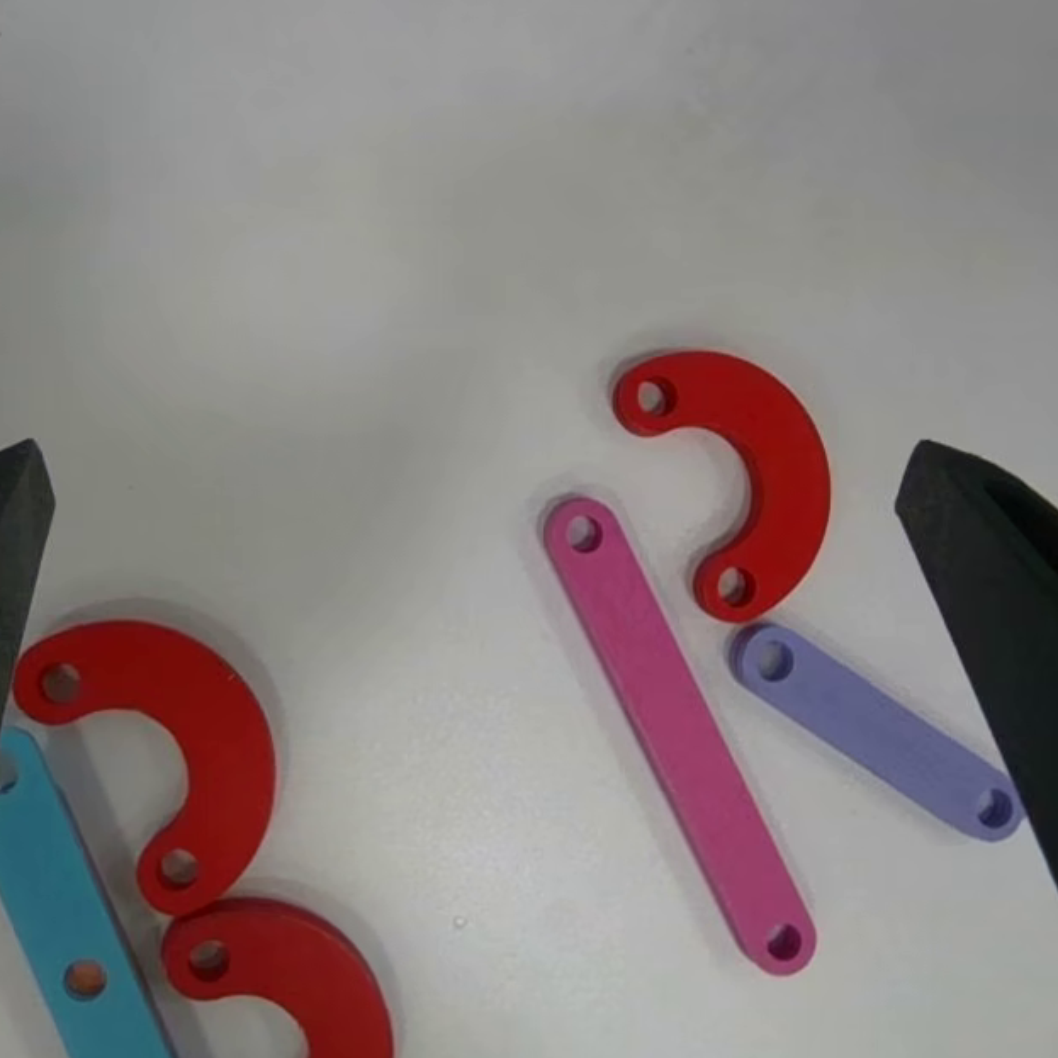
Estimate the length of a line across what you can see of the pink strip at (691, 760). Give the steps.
Real size ≈ 13.2 cm
Edges: (564, 500), (794, 971)
Size in the image = √((794 - 564)² + (971 - 500)²) = 524 px
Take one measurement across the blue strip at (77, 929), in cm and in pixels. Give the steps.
Real size ≈ 2.1 cm
Edges: (24, 953), (112, 915)
Size in the image = √((112 - 24)² + (953 - 915)²) = 96 px
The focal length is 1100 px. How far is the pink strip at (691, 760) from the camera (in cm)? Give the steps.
Depth = focal length × real size / size in the image = 1100 × 13.2 / 524 = 27.7 cm
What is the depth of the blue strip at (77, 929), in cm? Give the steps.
Depth = focal length × real size / size in the image = 1100 × 2.1 / 96 = 24.1 cm
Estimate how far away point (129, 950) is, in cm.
25.0
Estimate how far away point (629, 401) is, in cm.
26.9
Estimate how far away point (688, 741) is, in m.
0.270
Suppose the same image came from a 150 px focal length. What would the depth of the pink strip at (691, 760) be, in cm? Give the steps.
Depth = focal length × real size / size in the image = 150 × 13.2 / 524 = 3.8 cm
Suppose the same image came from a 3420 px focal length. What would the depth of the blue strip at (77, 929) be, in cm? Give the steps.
Depth = focal length × real size / size in the image = 3420 × 2.1 / 96 = 74.8 cm
